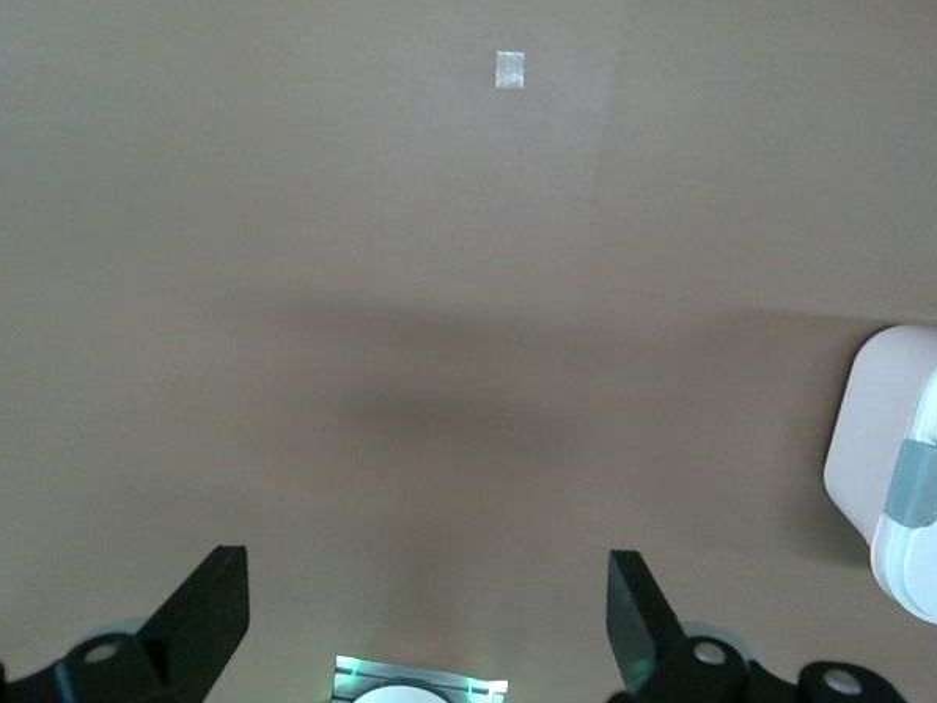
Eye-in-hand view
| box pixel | column 907, row 475 |
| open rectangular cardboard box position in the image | can't see any open rectangular cardboard box |
